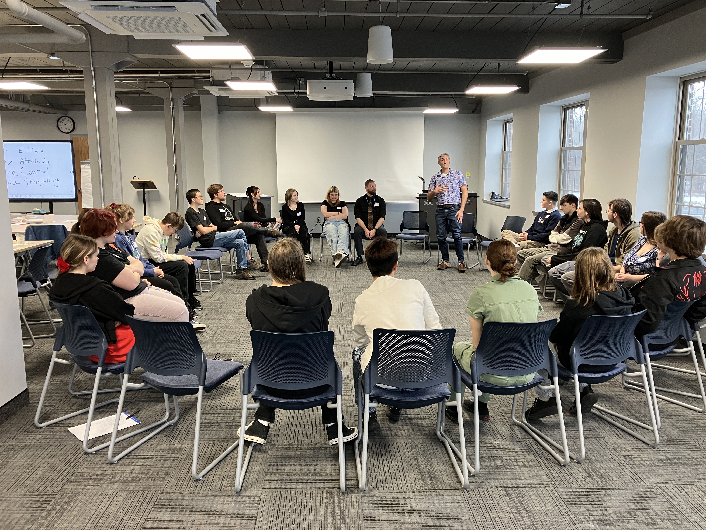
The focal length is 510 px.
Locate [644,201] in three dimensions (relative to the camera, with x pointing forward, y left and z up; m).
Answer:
(5.84, -3.34, 0.73)

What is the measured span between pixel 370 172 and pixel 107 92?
18.6 ft

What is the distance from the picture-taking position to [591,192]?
6.89 meters

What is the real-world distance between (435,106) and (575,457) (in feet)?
29.5

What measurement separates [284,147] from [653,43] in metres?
7.15

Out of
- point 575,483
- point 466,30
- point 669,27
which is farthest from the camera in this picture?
point 466,30

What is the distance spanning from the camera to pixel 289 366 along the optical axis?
229 centimetres

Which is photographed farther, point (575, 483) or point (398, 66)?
point (398, 66)

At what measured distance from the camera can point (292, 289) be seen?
2.52 metres

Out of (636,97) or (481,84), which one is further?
(481,84)

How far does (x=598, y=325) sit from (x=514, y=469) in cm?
84

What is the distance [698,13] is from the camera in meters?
4.85

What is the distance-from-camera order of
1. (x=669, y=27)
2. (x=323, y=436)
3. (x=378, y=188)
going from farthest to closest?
(x=378, y=188), (x=669, y=27), (x=323, y=436)

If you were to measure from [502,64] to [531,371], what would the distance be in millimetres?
7458

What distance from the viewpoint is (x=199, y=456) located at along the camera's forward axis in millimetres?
2662

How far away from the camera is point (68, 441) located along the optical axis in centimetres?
282

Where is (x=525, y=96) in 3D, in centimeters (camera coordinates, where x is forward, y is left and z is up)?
(900, -304, 298)

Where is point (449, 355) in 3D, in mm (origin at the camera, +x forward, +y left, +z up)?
(2404, -456, -425)

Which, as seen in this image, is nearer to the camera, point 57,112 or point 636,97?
point 636,97

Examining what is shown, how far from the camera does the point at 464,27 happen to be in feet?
20.2

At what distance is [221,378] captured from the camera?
2611mm

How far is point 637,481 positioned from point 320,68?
27.8 feet

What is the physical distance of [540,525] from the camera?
84.4 inches
